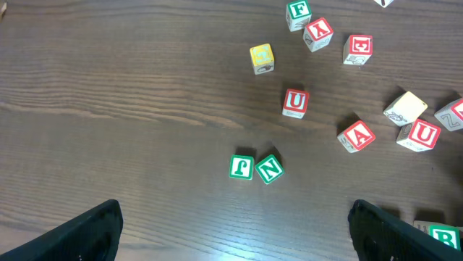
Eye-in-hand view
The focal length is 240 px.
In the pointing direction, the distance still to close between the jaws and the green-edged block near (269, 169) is 184 mm.
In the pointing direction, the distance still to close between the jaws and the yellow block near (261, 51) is 289 mm.
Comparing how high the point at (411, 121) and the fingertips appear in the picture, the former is higher.
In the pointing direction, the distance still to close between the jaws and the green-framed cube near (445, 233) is 117 mm.
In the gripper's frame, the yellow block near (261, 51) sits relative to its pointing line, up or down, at 25 mm up.
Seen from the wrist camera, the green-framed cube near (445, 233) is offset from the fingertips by 243 mm to the right.
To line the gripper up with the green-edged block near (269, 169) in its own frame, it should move 48 mm to the right and 109 mm down.
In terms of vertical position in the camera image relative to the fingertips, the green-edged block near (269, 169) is further up.
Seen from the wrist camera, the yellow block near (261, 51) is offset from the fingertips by 42 mm to the right.
